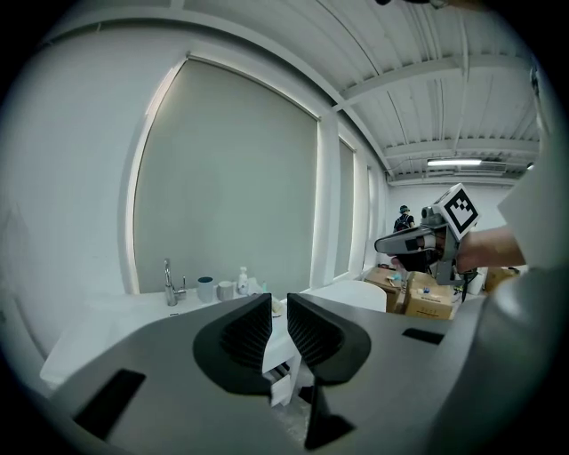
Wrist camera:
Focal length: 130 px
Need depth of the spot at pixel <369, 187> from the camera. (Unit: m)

2.408 metres

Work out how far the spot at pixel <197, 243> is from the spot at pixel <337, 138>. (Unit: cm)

175.7 centimetres

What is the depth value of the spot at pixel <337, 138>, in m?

1.360 metres

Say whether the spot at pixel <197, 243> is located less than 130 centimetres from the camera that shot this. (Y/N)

Y

